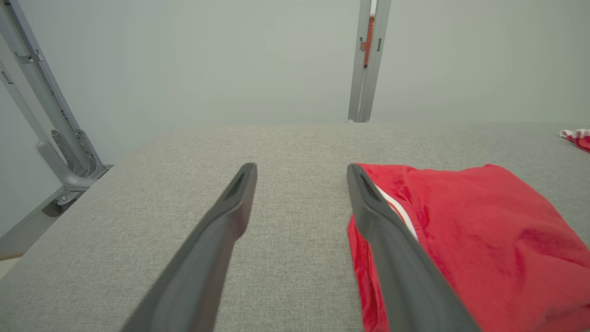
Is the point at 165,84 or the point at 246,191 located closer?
the point at 246,191

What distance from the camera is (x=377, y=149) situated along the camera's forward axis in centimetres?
37.2

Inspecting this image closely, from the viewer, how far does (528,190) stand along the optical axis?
0.229 m

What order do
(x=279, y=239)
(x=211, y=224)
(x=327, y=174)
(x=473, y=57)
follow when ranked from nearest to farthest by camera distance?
(x=211, y=224)
(x=279, y=239)
(x=327, y=174)
(x=473, y=57)

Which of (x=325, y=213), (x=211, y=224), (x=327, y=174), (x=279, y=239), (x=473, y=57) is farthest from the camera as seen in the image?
(x=473, y=57)

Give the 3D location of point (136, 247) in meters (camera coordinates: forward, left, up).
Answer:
(0.234, 0.167, -0.095)

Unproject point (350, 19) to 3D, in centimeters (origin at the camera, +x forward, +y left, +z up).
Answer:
(63.3, -15.9, 39.4)

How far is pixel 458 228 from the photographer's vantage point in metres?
0.194

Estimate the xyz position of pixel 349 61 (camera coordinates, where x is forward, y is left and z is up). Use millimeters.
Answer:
(696, -172, 299)

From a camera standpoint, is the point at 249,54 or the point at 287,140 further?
the point at 249,54

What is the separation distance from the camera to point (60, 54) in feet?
2.178

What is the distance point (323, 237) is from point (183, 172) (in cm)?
23.2

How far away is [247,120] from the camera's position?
79.9cm

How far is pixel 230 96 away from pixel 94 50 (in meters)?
0.426

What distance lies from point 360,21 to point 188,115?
24.59 inches

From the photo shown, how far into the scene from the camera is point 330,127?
1.532ft

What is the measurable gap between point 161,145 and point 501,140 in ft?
2.064

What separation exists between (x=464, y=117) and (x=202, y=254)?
961 millimetres

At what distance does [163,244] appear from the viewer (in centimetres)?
23.7

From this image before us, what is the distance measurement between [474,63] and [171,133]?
2.879 ft

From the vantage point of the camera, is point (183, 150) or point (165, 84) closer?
point (183, 150)

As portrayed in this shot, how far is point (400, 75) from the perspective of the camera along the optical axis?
0.707 m

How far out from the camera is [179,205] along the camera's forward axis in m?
0.282
